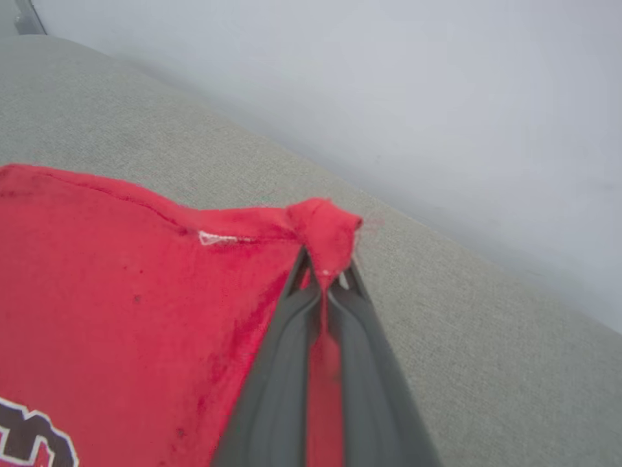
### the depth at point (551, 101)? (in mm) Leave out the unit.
320

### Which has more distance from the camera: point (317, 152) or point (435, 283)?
point (317, 152)

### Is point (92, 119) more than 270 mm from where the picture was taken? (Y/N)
Y

